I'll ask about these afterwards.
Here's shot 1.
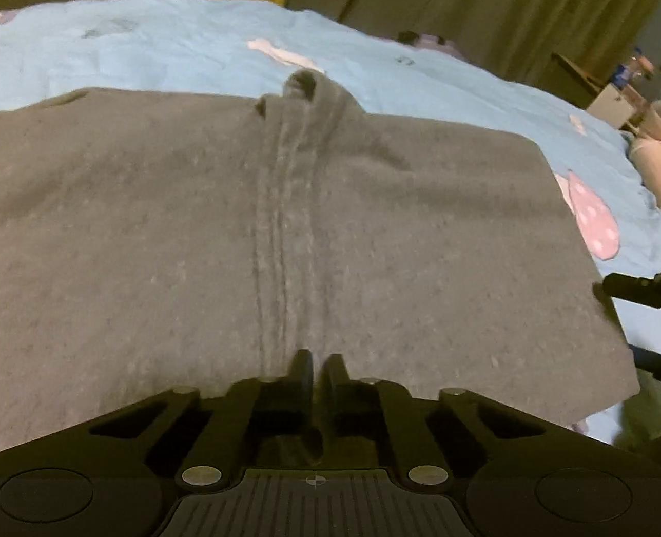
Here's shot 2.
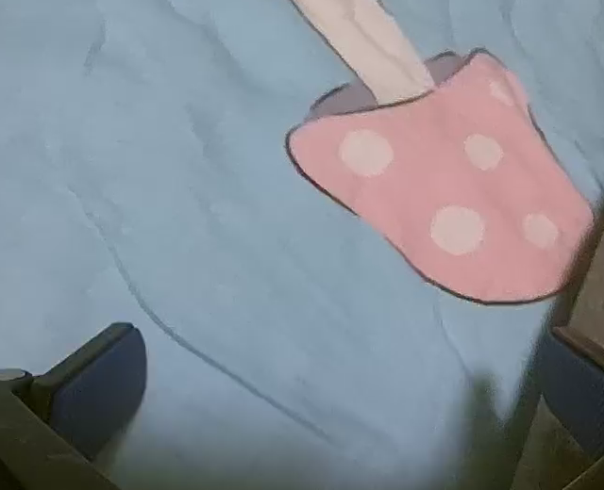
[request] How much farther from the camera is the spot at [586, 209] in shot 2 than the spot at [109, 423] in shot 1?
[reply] 0.168 metres
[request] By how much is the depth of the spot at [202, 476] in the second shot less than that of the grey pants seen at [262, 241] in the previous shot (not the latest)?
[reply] 0.047 metres
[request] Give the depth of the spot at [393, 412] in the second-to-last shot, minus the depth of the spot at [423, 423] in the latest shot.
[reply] -0.097 metres
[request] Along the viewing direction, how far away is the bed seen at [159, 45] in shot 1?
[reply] roughly 0.307 metres
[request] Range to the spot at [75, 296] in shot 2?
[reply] roughly 0.158 metres
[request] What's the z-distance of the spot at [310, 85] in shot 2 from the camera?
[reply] roughly 0.215 metres
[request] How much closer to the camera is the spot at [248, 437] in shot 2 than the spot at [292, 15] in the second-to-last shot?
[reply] 0.293 metres
